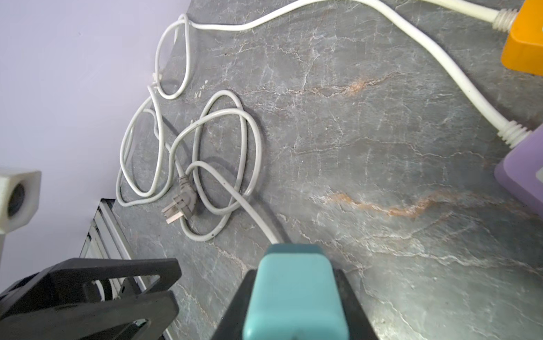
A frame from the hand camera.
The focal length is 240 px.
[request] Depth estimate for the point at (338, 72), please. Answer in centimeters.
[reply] 22.9 cm
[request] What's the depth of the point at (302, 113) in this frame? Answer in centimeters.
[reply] 25.1 cm
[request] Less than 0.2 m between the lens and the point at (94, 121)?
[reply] no
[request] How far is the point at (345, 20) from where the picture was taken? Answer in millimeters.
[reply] 232 mm
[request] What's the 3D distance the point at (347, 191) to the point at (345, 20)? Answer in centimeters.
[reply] 16.8 cm
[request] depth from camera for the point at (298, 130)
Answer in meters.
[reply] 0.251 m
